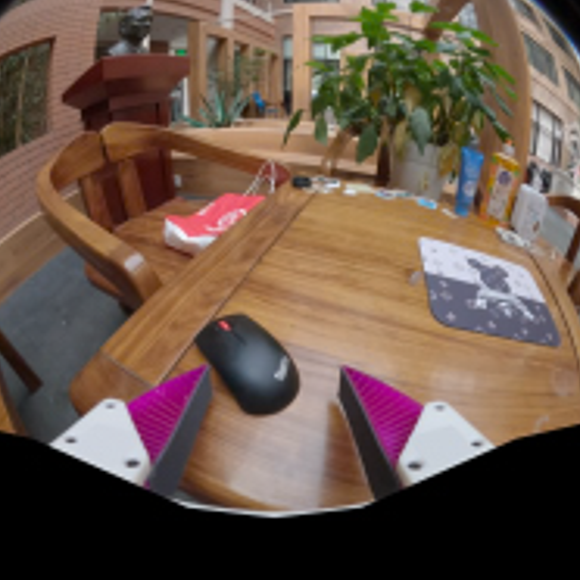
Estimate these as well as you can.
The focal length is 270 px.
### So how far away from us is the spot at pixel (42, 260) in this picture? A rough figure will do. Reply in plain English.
About 1219 mm from the camera.

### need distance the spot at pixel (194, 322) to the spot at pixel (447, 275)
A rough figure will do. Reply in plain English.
That's roughly 328 mm.

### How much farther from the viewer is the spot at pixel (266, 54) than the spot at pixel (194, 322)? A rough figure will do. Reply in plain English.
Around 4896 mm, I think.

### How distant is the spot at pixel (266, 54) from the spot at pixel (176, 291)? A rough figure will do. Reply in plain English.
approx 7881 mm

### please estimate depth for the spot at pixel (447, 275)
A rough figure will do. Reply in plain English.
That's 336 mm.

